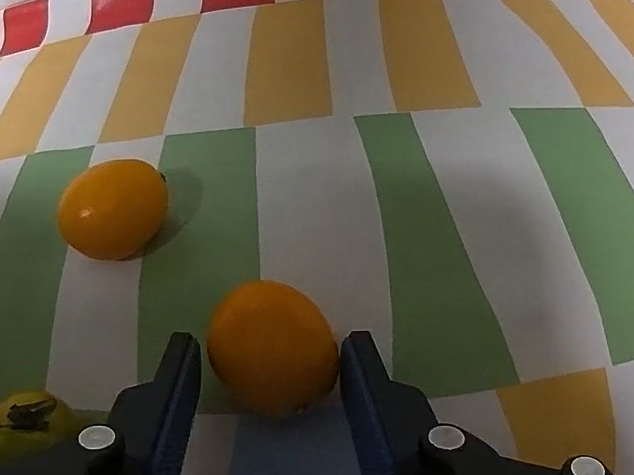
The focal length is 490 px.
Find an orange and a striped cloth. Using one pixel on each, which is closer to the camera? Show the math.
Orange: pixel (269, 343), depth: about 10.9 cm
Striped cloth: pixel (577, 239), depth: about 14.3 cm
Depths: 10.9 < 14.3
Closer: orange
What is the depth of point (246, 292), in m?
0.120
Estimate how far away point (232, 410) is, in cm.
12.5
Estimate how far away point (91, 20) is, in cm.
28.1
